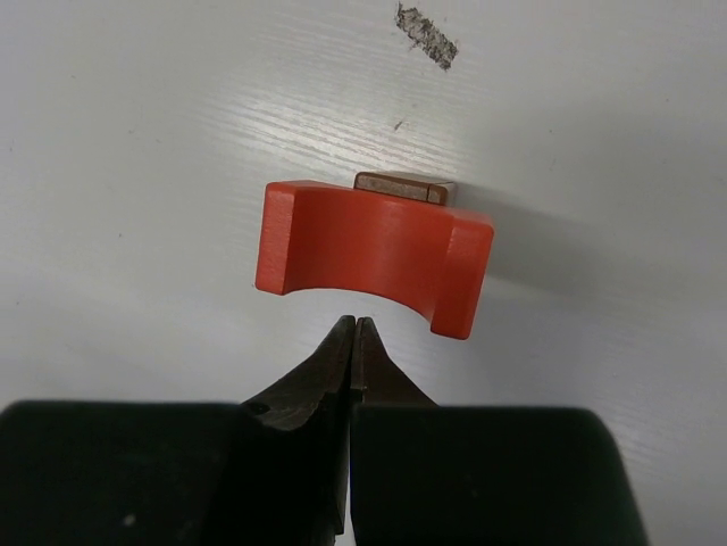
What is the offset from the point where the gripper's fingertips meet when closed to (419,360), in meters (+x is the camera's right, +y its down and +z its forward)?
(0.027, 0.023, 0.060)

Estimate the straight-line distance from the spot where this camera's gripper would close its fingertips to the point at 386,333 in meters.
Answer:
0.063

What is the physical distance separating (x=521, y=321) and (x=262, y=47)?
0.166m

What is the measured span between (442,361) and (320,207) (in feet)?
0.377

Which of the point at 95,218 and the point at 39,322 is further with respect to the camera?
the point at 39,322

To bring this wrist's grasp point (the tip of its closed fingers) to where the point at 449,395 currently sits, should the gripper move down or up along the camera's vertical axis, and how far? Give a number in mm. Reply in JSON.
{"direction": "down", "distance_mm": 40}

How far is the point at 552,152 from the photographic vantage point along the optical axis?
178 millimetres

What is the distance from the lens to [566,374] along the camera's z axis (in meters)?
0.195

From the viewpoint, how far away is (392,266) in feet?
0.403

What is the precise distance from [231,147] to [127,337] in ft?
0.406

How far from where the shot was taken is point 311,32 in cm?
18.9

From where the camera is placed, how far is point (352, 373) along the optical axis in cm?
9.6

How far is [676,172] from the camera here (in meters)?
0.169

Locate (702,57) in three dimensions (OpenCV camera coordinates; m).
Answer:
(0.119, -0.077, 0.160)

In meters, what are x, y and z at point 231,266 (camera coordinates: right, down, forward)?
(-0.071, -0.001, 0.222)

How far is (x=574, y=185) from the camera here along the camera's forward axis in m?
0.179

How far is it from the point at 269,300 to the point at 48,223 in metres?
0.136

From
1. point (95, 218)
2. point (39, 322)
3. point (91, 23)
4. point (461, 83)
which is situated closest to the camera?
point (461, 83)

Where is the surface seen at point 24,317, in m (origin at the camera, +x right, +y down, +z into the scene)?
(-0.207, 0.029, 0.262)

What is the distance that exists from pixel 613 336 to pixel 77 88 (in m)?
0.279

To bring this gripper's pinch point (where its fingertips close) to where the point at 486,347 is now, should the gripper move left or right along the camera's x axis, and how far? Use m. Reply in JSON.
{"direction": "right", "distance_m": 0.057}

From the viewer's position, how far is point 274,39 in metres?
0.193

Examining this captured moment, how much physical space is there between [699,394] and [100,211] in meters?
0.296

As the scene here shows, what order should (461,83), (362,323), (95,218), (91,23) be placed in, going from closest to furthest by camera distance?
(362,323) < (461,83) < (91,23) < (95,218)

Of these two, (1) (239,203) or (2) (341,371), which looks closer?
(2) (341,371)

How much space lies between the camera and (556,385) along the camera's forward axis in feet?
0.647

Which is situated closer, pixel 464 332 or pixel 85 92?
pixel 464 332
